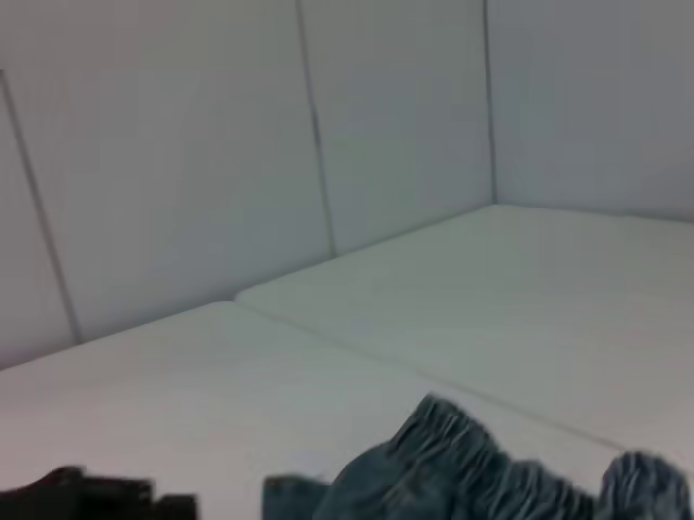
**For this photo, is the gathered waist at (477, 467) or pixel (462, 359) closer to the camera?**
The gathered waist at (477, 467).

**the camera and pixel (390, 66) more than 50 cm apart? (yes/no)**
Yes.

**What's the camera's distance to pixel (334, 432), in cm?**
53.9 cm.

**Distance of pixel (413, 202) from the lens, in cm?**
110.9 cm.

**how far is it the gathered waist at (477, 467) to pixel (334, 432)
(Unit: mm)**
200 mm.

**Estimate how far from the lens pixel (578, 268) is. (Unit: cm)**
84.9 cm.

